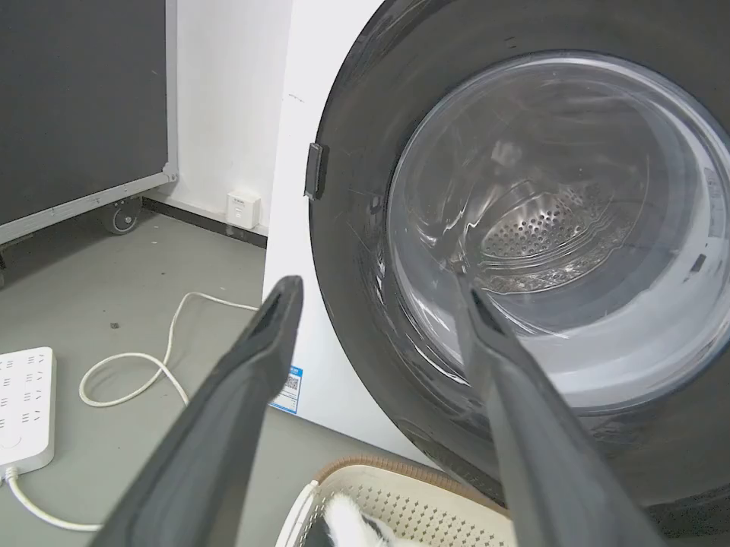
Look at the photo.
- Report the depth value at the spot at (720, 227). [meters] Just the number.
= 0.354
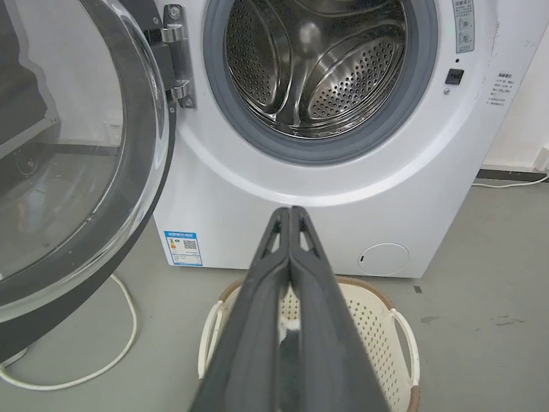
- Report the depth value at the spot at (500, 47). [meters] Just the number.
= 0.339
